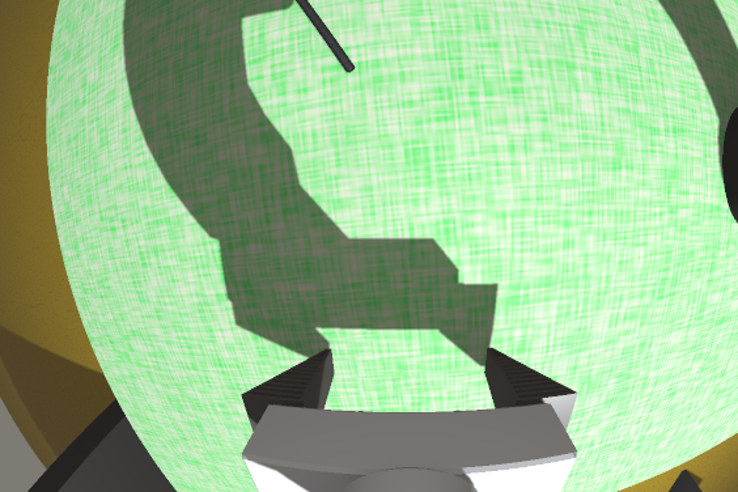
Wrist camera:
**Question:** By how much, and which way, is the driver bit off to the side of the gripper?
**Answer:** 4.1 centimeters to the left

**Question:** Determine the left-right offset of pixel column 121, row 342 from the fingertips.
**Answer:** 21.2 centimeters to the left

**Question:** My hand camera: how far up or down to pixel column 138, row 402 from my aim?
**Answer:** 6.9 centimeters down

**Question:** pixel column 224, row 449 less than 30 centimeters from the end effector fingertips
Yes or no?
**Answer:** yes

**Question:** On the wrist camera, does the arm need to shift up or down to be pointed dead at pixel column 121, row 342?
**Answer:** down

